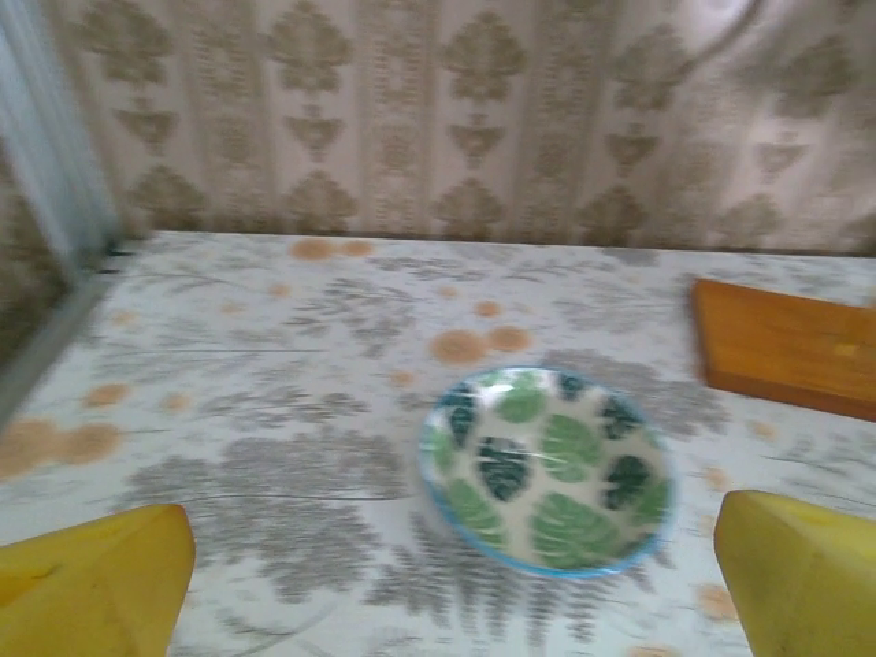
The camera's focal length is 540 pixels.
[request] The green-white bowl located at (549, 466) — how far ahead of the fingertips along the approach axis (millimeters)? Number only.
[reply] 172
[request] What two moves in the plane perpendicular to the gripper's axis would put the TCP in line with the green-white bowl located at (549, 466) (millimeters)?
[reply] 59 to the right, 133 down
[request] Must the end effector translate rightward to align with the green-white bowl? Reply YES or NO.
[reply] YES
